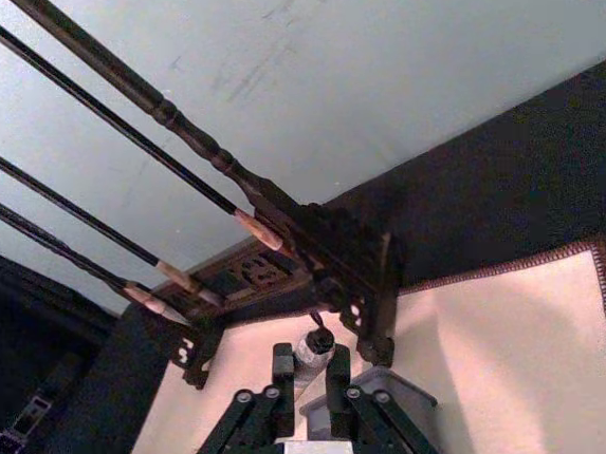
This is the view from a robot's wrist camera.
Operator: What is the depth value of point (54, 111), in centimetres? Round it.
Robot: 49 cm
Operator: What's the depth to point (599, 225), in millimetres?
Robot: 227 mm
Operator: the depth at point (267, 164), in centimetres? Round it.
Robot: 47 cm
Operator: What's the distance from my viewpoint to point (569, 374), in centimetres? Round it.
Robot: 19 cm
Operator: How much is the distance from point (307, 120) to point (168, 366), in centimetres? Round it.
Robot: 37 cm
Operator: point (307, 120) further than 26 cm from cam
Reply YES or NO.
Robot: YES
